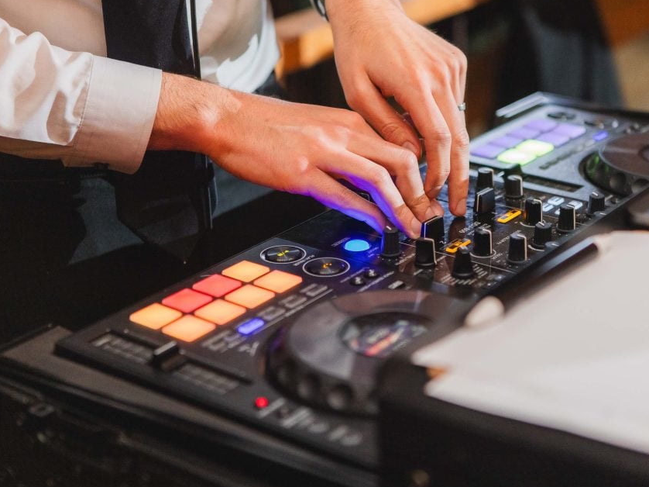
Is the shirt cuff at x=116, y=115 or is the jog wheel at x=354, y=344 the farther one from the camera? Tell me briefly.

The shirt cuff, I'd say.

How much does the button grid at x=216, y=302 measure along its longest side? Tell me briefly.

I make the button grid at x=216, y=302 about 11.8 centimetres.

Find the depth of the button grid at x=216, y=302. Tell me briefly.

Somewhere near 87.6 centimetres.

